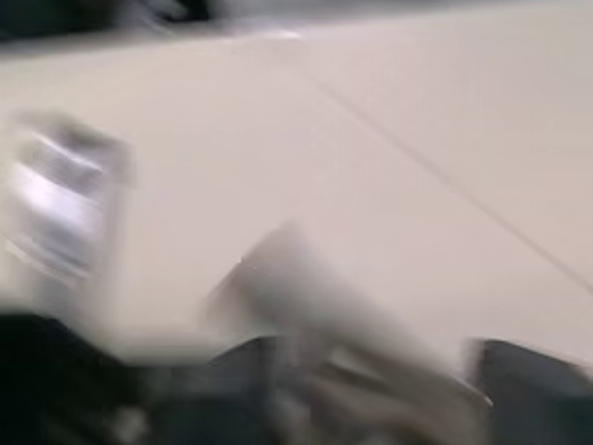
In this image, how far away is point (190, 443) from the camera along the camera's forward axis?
0.073 m

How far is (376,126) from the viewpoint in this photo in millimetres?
518

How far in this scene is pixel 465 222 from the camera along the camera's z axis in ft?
1.399

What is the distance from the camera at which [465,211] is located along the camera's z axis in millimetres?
435
